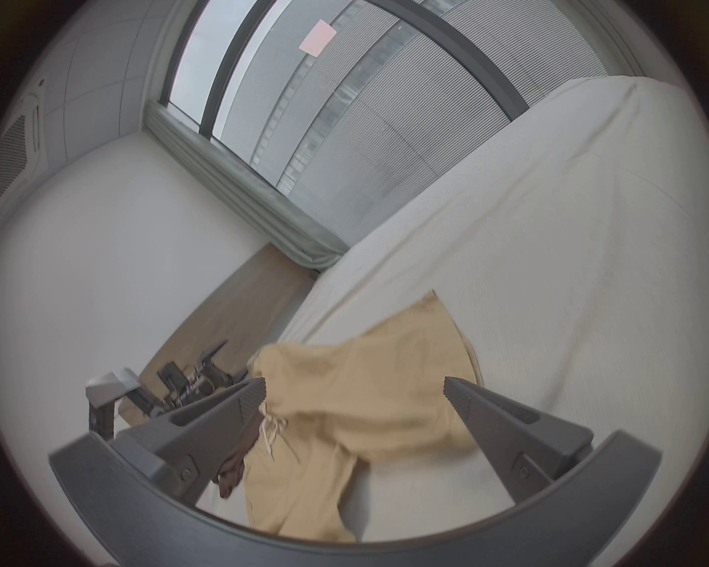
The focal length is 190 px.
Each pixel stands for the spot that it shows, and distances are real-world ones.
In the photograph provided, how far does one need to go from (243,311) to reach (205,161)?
3.828 feet

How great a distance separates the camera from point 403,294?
358mm

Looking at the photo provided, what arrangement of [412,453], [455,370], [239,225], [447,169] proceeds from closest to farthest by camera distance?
[412,453]
[455,370]
[447,169]
[239,225]

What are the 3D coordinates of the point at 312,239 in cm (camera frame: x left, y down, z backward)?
(28.4, -30.6, -127.1)

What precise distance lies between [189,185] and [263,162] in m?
0.693

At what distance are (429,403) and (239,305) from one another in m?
1.143

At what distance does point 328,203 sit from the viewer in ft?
3.999

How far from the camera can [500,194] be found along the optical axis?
11.79 inches

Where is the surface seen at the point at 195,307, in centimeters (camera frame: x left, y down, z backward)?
(89.8, 13.2, -88.4)

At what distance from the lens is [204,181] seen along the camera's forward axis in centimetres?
117.1

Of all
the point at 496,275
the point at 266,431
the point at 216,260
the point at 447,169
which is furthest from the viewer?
the point at 216,260

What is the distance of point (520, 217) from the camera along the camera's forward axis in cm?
22.0

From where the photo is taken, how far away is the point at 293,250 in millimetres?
1290

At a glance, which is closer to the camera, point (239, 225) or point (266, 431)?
point (266, 431)

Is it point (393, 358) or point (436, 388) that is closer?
point (436, 388)

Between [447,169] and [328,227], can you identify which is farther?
[328,227]

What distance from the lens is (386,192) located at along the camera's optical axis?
3.515ft

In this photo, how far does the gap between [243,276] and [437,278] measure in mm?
1171

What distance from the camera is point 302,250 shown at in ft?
4.300

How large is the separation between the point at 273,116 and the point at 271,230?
0.770m

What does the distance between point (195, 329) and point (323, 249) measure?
3.062ft

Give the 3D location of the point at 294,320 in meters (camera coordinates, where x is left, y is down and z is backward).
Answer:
(0.344, 0.207, -1.052)

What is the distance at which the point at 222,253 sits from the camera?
1.135m
